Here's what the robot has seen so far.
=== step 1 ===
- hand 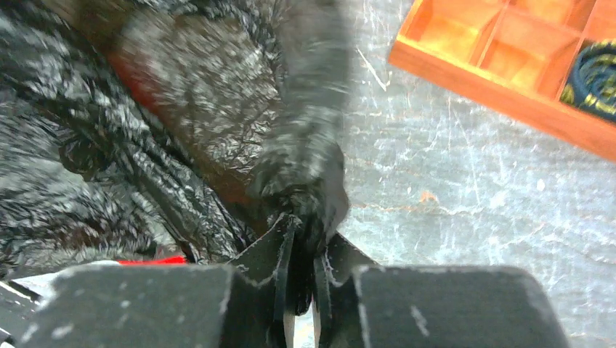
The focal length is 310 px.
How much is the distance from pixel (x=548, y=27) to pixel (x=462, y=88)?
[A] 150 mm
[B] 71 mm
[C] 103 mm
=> C
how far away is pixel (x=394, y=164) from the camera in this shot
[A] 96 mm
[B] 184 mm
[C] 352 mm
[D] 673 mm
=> C
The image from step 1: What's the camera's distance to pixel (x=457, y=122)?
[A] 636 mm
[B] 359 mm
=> B
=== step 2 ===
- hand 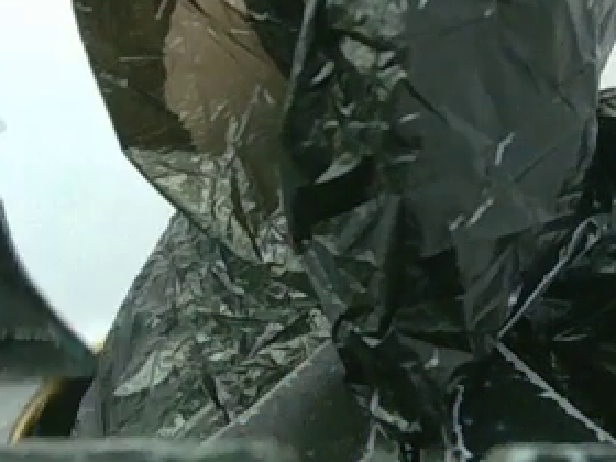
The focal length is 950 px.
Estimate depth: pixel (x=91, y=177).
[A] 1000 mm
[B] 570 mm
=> A
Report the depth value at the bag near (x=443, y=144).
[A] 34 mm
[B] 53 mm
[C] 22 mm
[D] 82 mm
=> D
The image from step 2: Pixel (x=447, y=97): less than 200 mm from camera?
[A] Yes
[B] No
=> A
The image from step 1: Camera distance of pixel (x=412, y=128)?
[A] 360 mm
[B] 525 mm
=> A
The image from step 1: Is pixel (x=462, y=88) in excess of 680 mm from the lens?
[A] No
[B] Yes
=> A
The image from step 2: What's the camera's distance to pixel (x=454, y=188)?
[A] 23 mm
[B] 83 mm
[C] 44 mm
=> B
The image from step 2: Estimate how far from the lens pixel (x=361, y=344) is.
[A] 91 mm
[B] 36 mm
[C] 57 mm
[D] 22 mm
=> A
